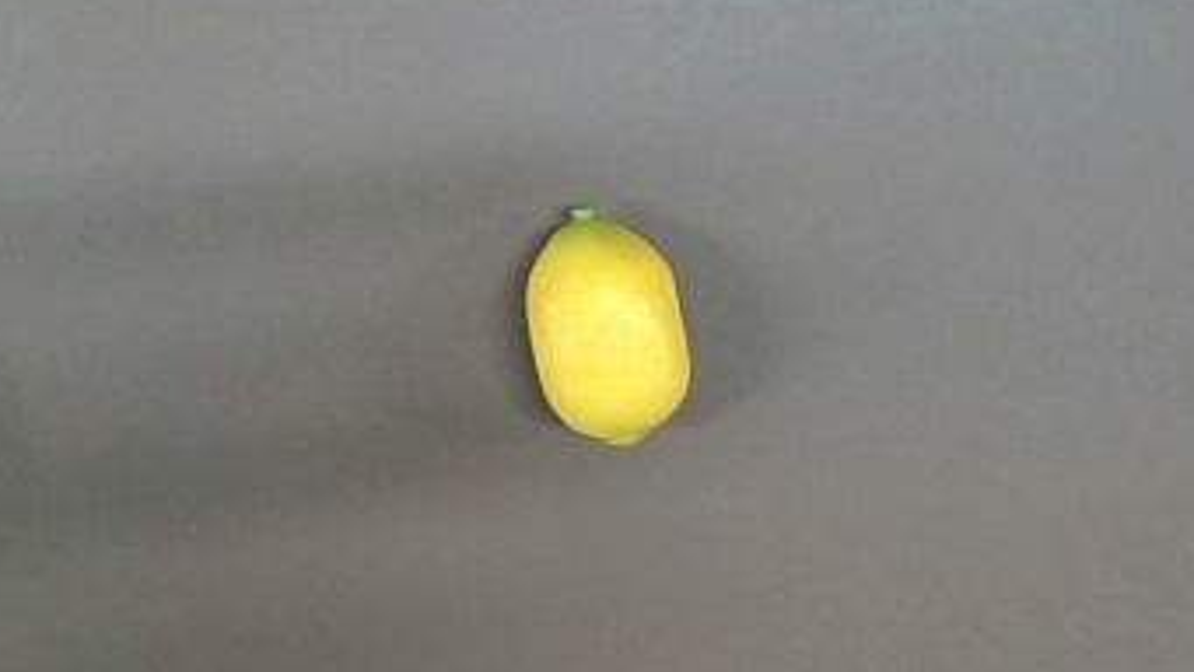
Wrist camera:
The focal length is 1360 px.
Can the hand, opened 4 centimeters, get around the lemon located at <611, 362>?
No

From the image, estimate how long the lemon located at <611, 362> really is. Roughly is fine.
At full length, the lemon located at <611, 362> measures close to 9 centimeters.

